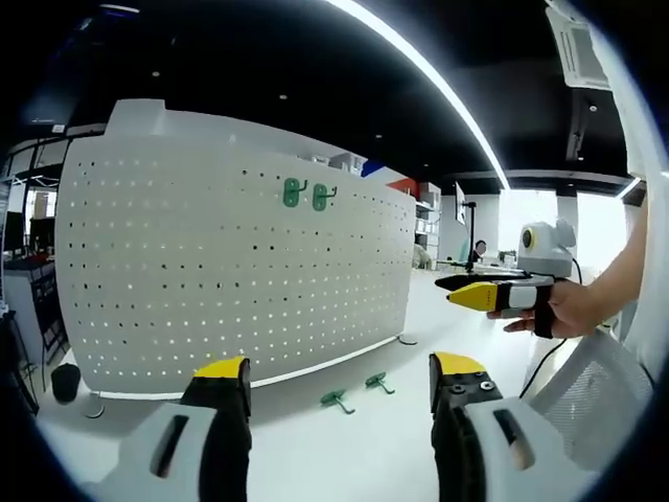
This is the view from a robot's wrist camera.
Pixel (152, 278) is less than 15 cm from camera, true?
No.
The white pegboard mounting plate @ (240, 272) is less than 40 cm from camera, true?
Yes.
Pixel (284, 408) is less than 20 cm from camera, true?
No.
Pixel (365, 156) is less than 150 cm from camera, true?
No.
